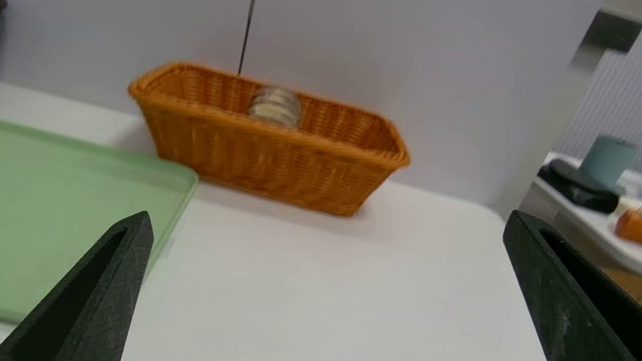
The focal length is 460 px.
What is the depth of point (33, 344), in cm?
7.8
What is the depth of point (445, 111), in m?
0.62
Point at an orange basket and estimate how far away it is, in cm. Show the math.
Pixel: (316, 166)
Opposite edges: (139, 105), (390, 173)
Span in pixels = √((390 - 139)² + (173 - 105)²) = 260 px
Physical span ≈ 25.2 cm
Distance = focal length × physical span / span in pixels = 460 × 25.2 / 260 = 44.6 cm
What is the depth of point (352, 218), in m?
0.52
